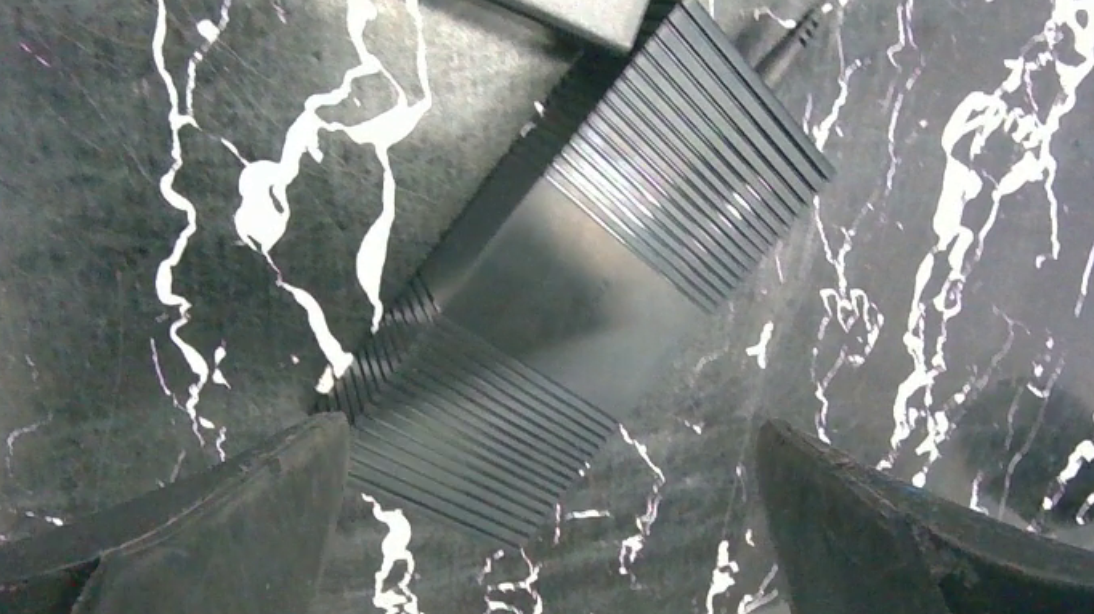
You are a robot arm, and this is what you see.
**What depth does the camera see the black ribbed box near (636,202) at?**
Around 16.5 centimeters.

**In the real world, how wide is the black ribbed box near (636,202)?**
It's about 6.5 centimeters across.

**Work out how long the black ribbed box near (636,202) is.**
About 13.7 centimeters.

